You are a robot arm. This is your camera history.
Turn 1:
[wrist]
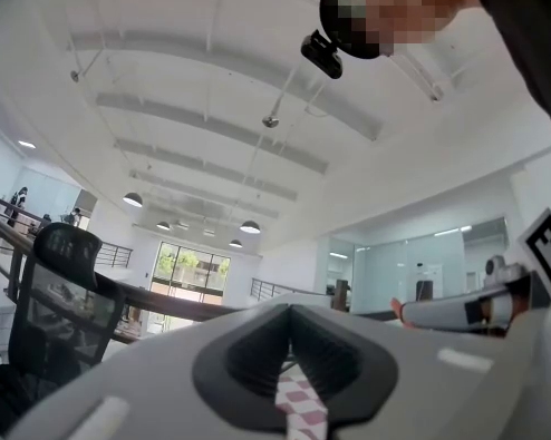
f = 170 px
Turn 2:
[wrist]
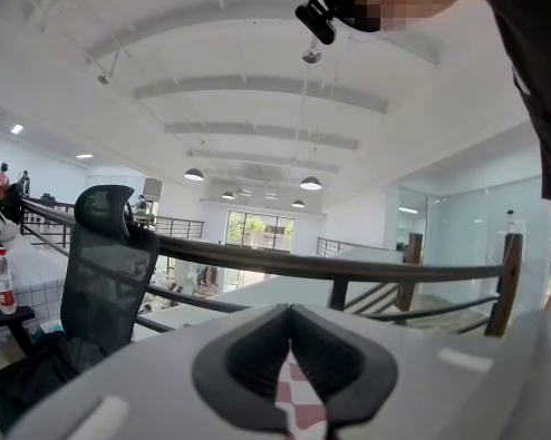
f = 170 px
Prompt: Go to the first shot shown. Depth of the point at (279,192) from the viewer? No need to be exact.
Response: about 4.8 m

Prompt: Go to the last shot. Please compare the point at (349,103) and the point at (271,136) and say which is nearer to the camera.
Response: the point at (349,103)

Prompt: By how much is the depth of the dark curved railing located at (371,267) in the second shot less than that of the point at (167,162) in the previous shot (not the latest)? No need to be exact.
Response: 3.3 m

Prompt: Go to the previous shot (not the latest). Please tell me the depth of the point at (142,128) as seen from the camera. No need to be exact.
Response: about 3.1 m

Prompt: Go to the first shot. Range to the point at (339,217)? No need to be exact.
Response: about 3.0 m

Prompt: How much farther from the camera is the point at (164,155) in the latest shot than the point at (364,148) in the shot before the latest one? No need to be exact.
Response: 1.7 m

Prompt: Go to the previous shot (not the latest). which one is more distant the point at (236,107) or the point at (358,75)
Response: the point at (236,107)

